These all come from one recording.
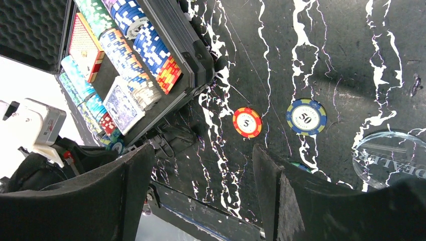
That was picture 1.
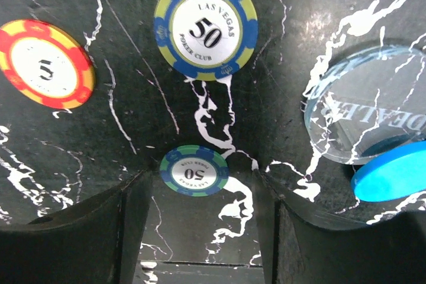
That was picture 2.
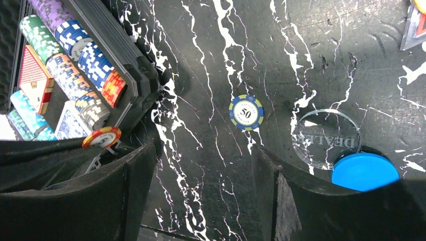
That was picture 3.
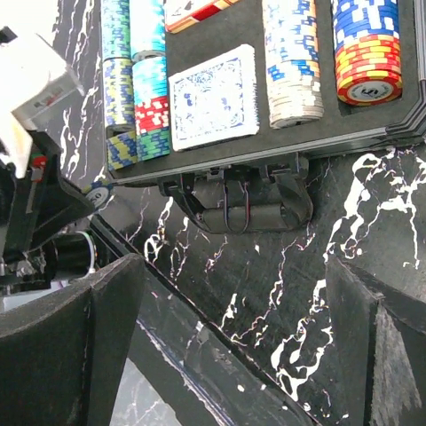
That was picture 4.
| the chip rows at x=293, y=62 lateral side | Right |
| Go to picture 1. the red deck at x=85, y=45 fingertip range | 0.287 m |
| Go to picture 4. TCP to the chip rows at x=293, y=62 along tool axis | 0.156 m |
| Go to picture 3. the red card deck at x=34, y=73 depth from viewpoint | 0.321 m |
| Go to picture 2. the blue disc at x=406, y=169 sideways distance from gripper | 0.102 m to the right |
